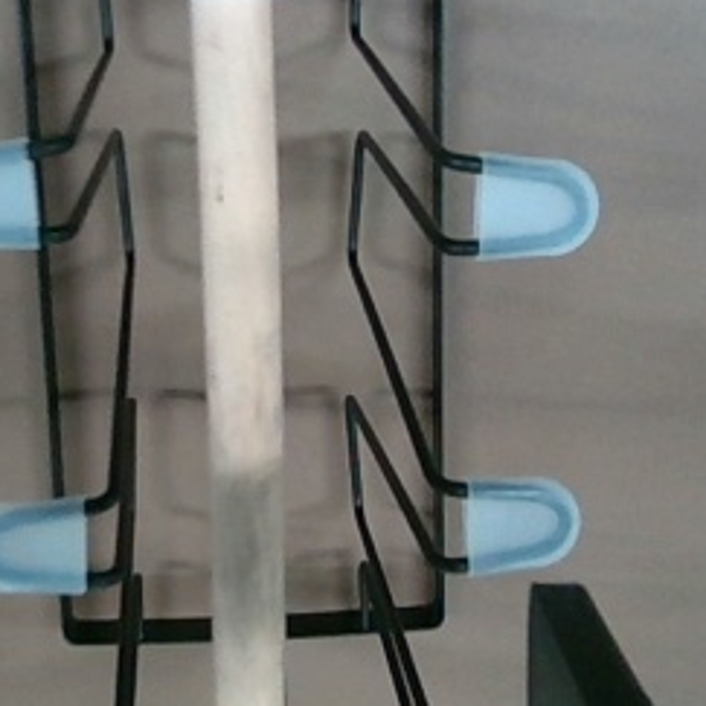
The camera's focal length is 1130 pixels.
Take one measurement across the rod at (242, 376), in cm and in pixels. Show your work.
Actual span ≈ 1.3 cm
Opposite edges: (208, 378), (281, 375)
Apparent span = √((281 - 208)² + (378 - 375)²) = 73 px
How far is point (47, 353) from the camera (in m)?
0.372
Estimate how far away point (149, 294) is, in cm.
37.1
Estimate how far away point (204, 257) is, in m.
0.195
